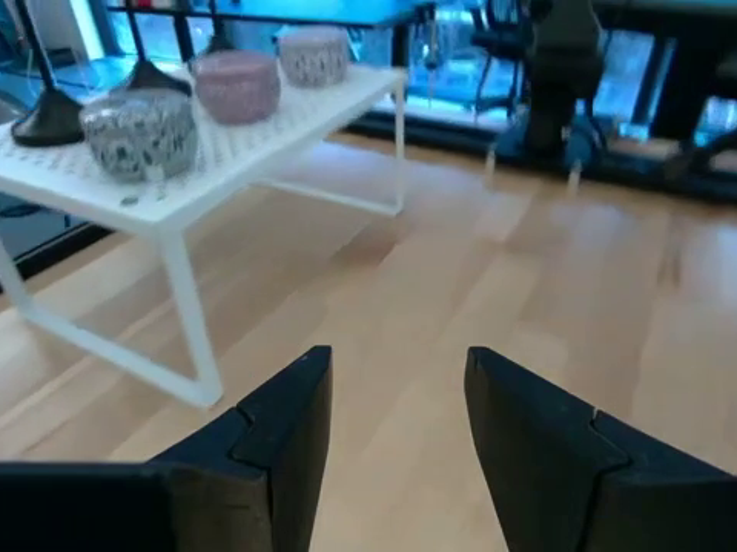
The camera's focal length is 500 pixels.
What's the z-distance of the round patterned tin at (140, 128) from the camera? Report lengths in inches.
10.5 in.
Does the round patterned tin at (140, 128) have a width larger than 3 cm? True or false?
True.
